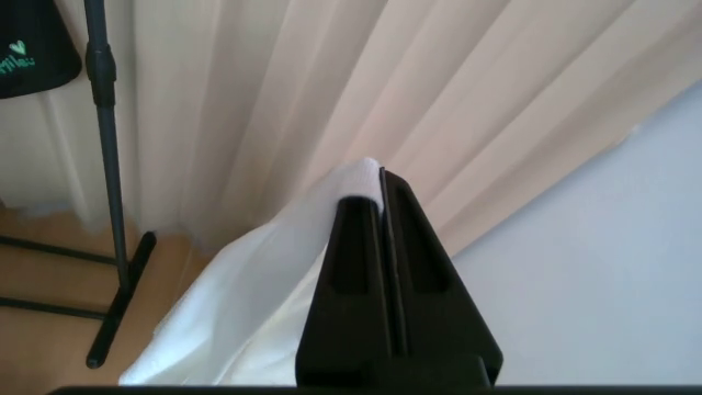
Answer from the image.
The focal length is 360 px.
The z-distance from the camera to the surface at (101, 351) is 933 millimeters.
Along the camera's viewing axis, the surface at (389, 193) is 114 millimeters out.
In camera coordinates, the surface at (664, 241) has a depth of 669 millimeters.
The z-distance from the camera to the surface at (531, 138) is 808 millimeters.
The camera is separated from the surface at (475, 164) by 879 millimeters.
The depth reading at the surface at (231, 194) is 981 millimeters.
